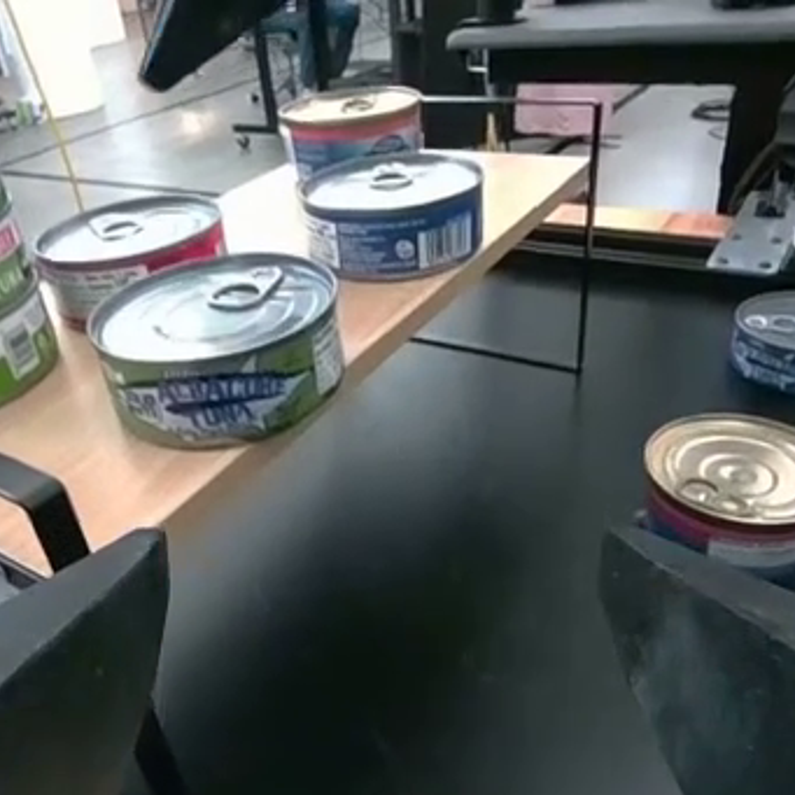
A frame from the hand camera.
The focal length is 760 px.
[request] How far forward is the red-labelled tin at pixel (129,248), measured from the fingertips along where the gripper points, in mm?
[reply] ~232 millimeters.
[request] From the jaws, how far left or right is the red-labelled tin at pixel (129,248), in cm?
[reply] 9 centimeters left.
